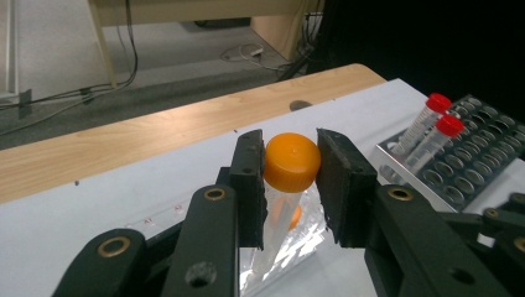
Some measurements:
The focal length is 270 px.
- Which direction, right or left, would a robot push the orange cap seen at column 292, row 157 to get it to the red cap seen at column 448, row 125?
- right
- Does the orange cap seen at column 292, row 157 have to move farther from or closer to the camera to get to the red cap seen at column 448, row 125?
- farther
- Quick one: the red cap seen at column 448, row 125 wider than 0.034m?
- no
